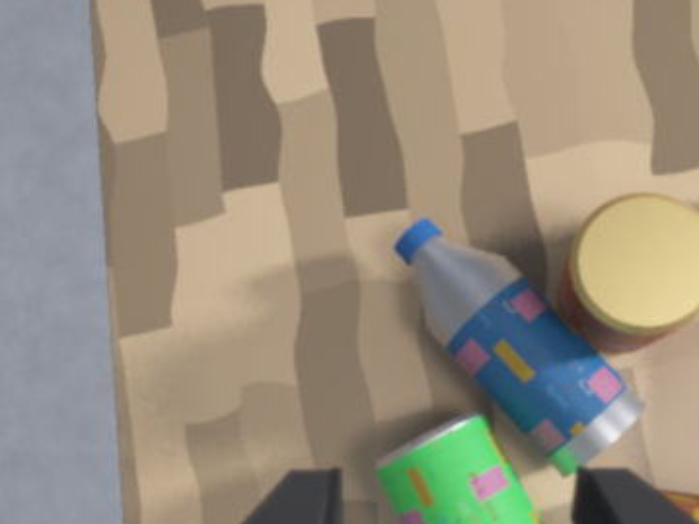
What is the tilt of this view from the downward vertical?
about 18 degrees

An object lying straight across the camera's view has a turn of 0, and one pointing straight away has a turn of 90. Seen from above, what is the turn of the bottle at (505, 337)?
about 49 degrees

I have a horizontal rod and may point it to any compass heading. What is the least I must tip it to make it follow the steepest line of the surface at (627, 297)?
about 0 degrees

